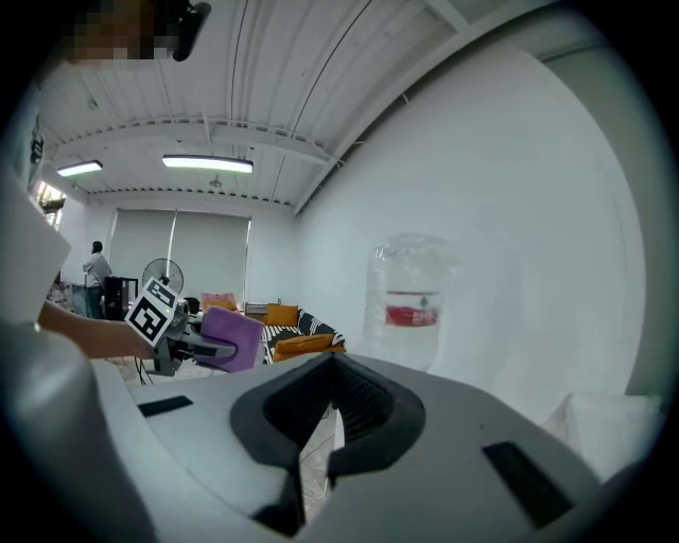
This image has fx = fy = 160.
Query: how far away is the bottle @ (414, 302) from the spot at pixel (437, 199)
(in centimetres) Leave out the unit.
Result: 70
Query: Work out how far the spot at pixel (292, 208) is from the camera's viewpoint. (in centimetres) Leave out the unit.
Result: 343
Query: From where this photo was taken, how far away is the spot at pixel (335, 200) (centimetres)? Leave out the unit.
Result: 191
